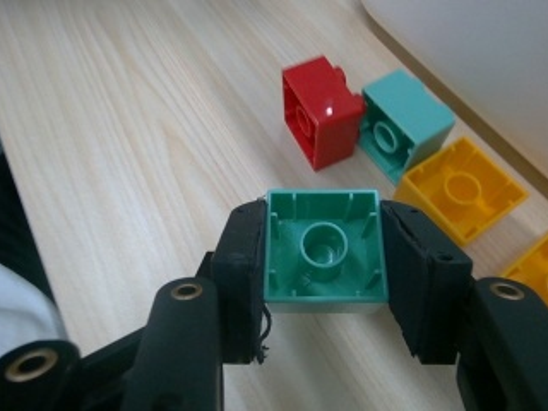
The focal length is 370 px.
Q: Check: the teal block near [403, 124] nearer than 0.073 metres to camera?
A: no
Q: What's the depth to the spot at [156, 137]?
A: about 0.173 metres
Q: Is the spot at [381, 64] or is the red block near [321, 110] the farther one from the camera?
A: the spot at [381, 64]
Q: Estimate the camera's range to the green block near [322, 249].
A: about 0.105 metres
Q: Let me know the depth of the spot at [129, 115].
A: about 0.180 metres
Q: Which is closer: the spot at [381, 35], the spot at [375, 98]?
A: the spot at [375, 98]
